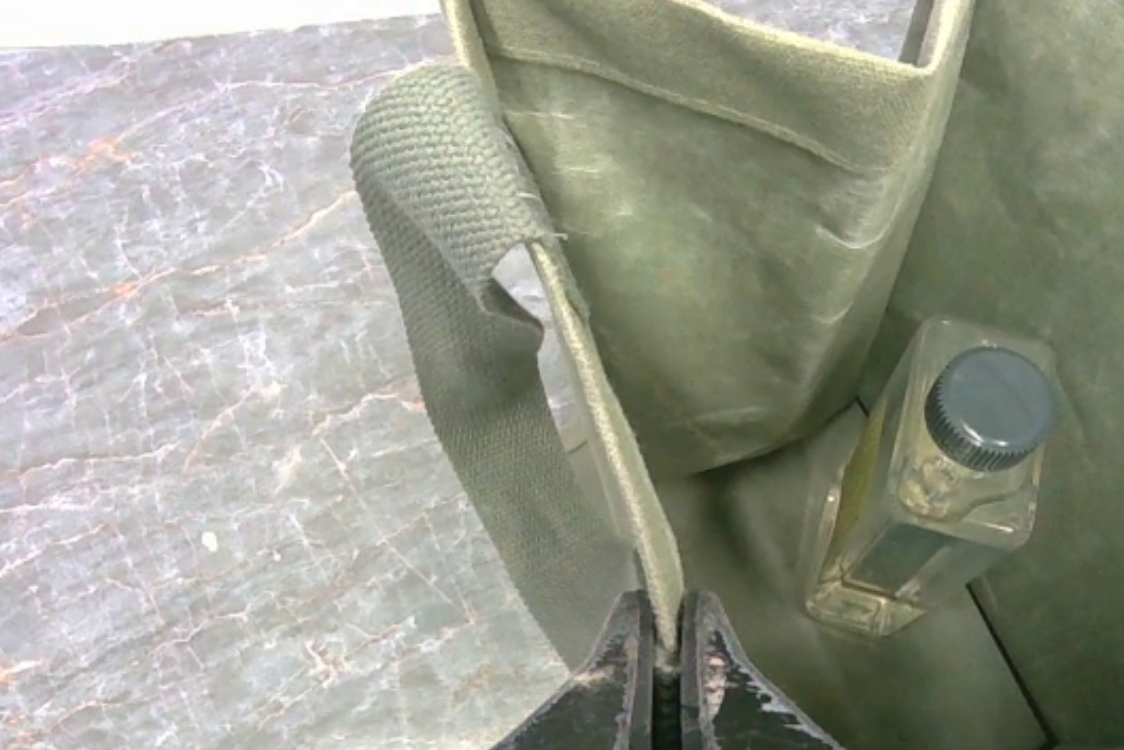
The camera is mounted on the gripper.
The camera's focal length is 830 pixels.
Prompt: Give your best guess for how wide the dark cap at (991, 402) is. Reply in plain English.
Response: I'd estimate 0.038 m.

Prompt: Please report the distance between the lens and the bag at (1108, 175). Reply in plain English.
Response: That's 0.225 m.

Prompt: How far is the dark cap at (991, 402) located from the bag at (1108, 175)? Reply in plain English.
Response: They're about 0.068 m apart.

